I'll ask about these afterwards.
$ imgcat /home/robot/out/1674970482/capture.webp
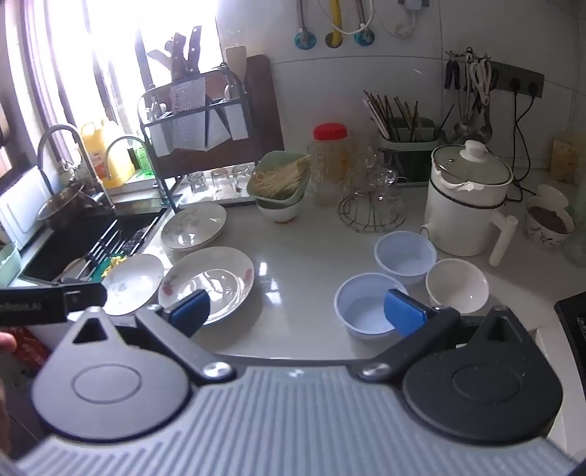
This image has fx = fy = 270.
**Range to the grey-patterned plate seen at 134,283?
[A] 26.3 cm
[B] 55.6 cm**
B

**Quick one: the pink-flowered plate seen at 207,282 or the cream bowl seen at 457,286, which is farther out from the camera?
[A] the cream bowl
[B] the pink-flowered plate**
B

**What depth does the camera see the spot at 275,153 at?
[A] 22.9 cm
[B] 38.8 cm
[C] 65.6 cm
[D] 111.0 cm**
C

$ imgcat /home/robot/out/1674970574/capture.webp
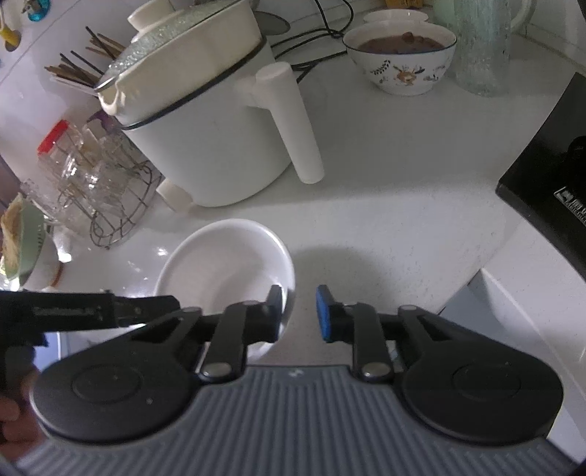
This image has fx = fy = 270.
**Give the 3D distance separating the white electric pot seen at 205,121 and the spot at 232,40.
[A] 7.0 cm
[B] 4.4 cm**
A

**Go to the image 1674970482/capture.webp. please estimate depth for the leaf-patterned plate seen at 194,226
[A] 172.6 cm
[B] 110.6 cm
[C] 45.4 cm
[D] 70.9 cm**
D

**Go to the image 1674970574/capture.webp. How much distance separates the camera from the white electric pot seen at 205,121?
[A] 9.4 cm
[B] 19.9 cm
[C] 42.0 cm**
B

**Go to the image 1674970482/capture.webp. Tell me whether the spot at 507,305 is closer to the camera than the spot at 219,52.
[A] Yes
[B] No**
A

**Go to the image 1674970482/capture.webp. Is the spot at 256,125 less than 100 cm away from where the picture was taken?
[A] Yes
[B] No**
A

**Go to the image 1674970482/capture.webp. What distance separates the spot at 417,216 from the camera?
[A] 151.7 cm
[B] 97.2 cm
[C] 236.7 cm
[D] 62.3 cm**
D

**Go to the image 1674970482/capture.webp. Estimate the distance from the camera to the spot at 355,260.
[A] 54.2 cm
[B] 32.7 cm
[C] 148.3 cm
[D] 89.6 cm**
A

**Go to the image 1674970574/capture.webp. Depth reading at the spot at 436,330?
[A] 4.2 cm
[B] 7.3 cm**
B

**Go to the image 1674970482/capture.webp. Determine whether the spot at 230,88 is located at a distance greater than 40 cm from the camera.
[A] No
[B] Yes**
B

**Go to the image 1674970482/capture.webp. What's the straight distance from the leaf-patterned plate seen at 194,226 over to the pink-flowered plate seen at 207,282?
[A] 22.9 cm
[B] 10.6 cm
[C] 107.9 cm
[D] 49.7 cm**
A

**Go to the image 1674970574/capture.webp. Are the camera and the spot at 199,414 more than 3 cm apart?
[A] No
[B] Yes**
B

